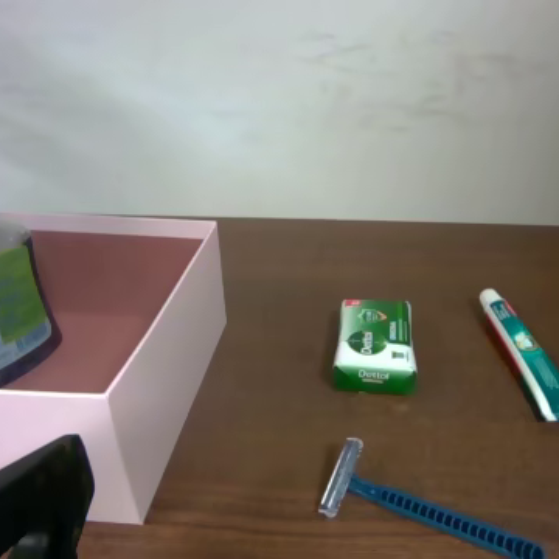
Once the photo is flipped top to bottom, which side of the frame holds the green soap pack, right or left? Right
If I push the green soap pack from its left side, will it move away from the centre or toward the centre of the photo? Away from the centre
